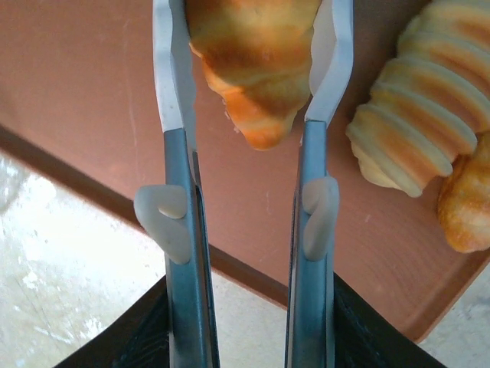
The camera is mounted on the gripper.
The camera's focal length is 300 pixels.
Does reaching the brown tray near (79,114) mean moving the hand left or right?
Left

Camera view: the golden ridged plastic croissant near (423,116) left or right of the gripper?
Right

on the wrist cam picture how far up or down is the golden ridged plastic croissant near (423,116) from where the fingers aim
Up 3.3 centimeters

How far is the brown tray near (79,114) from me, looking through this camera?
Approximately 17.4 centimeters

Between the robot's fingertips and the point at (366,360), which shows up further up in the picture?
The robot's fingertips

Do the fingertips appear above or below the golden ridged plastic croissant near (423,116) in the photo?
Below

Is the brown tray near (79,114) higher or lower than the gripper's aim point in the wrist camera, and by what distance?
Up 2.7 centimeters

